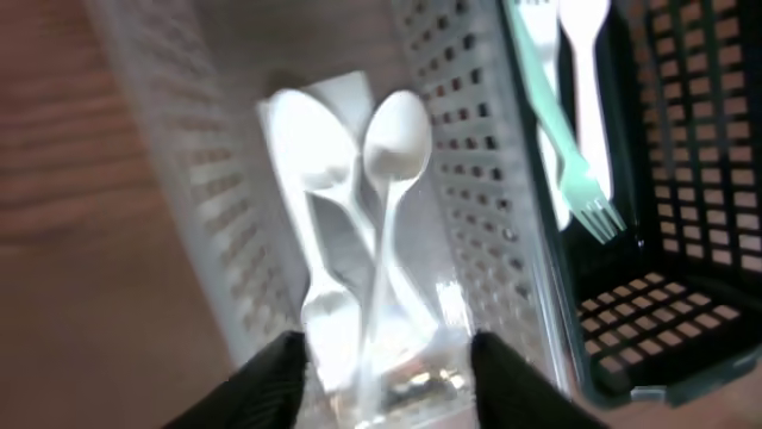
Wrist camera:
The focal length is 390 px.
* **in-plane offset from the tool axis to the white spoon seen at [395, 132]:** 0.8 cm right, then 1.8 cm up
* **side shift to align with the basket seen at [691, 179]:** 18.1 cm right
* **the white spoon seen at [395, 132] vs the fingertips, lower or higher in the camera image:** higher
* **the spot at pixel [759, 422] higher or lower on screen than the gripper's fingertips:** lower
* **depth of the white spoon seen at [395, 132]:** 21.5 cm
